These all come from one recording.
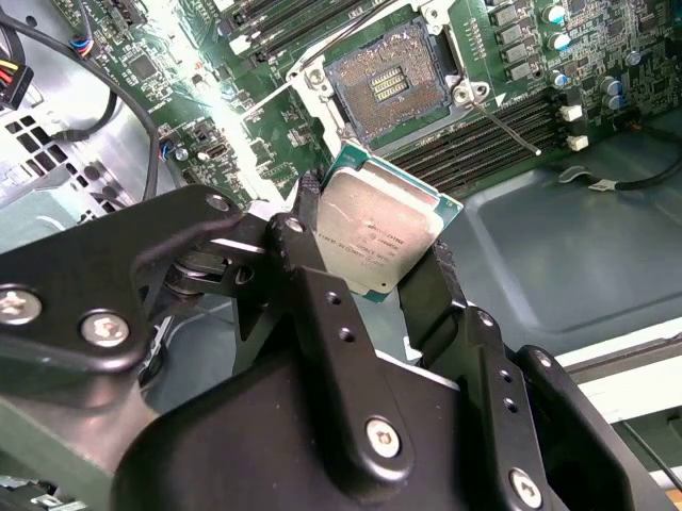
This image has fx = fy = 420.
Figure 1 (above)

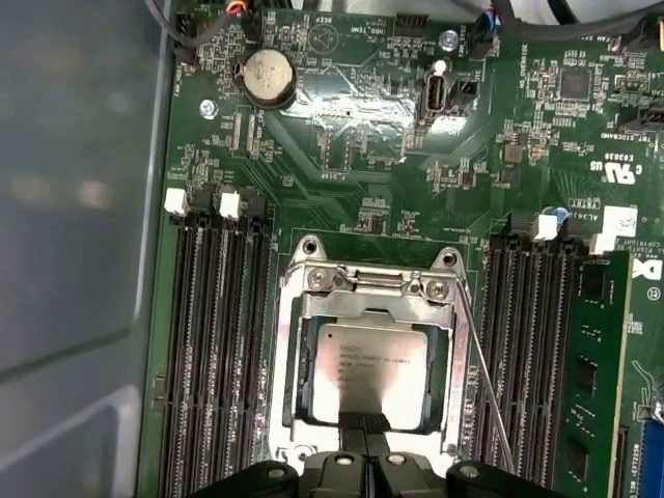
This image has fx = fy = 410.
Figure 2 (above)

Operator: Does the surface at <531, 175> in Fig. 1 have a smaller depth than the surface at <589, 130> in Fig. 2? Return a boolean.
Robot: false
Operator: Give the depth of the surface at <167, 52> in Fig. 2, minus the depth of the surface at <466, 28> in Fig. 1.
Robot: -2.5 in
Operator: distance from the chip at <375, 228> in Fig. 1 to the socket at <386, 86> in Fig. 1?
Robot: 5.1 in
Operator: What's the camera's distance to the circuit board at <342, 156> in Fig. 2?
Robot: 6.5 in
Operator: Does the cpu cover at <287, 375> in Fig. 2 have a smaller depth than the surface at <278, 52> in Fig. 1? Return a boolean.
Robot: true
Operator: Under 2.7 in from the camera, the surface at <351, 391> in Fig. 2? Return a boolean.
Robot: false
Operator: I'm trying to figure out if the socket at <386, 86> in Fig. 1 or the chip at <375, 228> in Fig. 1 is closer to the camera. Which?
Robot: the chip
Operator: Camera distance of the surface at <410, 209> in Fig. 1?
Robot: 5.6 in
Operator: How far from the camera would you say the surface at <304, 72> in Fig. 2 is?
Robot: 6.5 in
